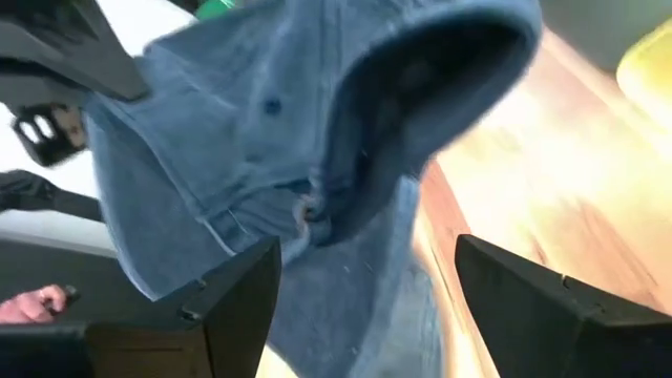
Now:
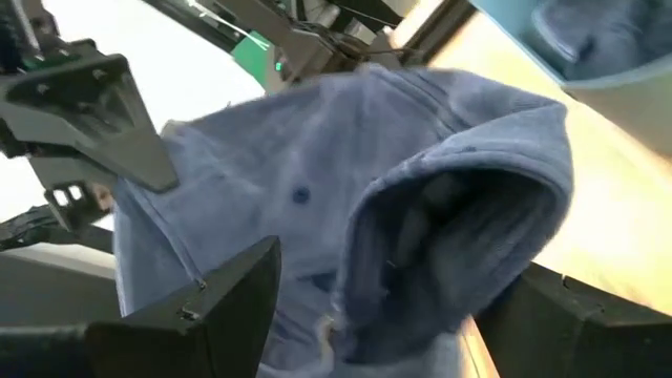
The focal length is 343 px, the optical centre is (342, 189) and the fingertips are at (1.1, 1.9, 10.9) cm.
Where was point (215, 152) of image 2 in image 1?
[187, 70]
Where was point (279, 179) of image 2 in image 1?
[251, 93]
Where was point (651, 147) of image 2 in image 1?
[600, 66]
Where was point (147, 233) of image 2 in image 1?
[124, 146]
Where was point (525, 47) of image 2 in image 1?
out of view
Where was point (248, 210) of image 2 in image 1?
[223, 122]
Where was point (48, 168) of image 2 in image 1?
[14, 88]
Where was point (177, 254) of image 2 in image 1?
[156, 156]
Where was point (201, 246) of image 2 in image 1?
[179, 150]
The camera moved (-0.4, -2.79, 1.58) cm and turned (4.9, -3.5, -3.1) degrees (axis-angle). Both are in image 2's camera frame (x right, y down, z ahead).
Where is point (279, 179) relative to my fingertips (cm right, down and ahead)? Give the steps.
Same point in image 1: (251, 93)
Lens distortion: small
Corrected for the turn = (251, 93) rotated by (-4.9, 3.5, 3.1) degrees = (279, 121)
Shift in y = 121 - 179 = -58 px
Pixels from centre = 121 - 189 = -68 px
Depth = (focal length · move down - pixels from centre · move ahead) / shift = (343 · (-2.79) - (-68) · 1.58) / (-58) = (-956.97 - (-107.44)) / (-58) = -849.53 / (-58) = 14.6 cm
Right of the camera = (x - centre x) · depth / focal length = (279 - 342) · 14.6 / 343 = -2.7 cm
Down from the camera = (y - centre y) · depth / focal length = (179 - 189) · 14.6 / 343 = -0.4 cm
From the fingertips = (right, down, depth) - fingertips = (-2.7, -0.4, 14.6) - (1.1, 1.9, 10.9) = (-3.8, -2.3, 3.7) cm
Between the fingers? no
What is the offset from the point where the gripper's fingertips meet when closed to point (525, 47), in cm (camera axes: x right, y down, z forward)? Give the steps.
Same point in image 1: out of view, so can't triangulate
Depth ≈ 28.0 cm
Right of the camera ≈ 15.1 cm
Down from the camera ≈ -11.7 cm
From the fingertips = (right, down, depth) - fingertips = (15.1, -11.7, 28.0) - (1.1, 1.9, 10.9) = (14.0, -13.6, 17.1) cm
Between the fingers? no
